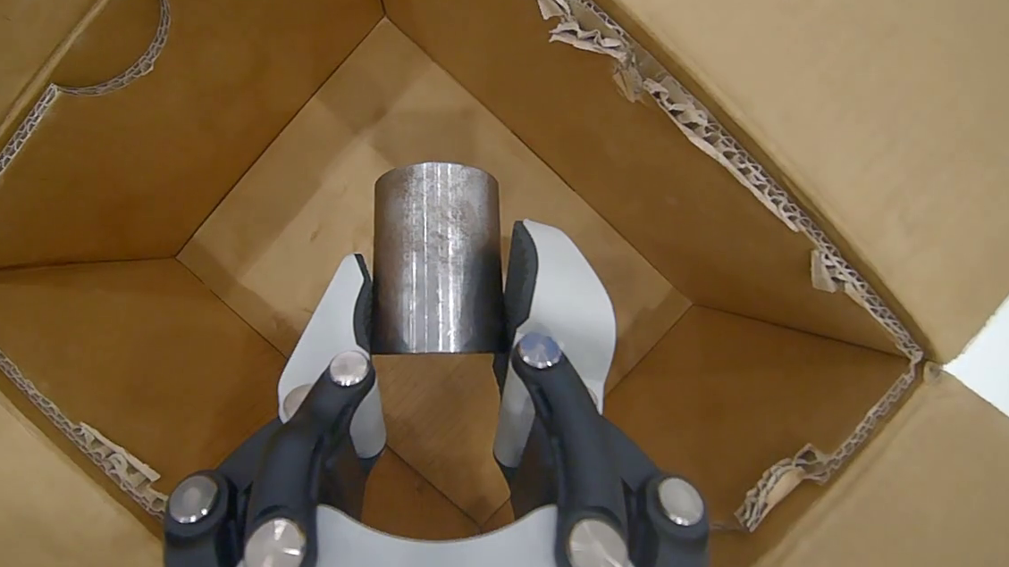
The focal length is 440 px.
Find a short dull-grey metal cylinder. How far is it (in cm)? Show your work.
Pixel: (435, 213)
Edges: (438, 162), (438, 352)
Apparent size = 352 - 162 = 190 px
True size ≈ 4.8 cm
Distance from the camera = focal length · true size / apparent size = 440 · 4.8 / 190 = 11.1 cm
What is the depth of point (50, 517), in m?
0.136
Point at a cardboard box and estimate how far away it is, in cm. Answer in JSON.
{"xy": [733, 37], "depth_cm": 14.1}
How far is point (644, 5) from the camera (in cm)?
14.0
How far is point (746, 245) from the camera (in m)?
0.178
